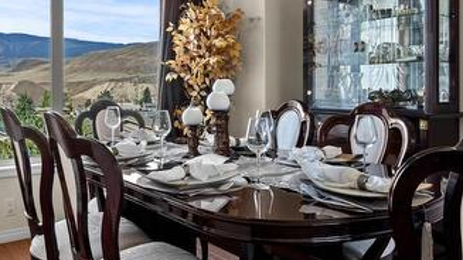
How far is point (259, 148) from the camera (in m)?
1.733
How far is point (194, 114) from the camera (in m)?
2.160
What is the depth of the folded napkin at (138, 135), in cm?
237.7
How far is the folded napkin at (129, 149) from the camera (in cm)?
206.1
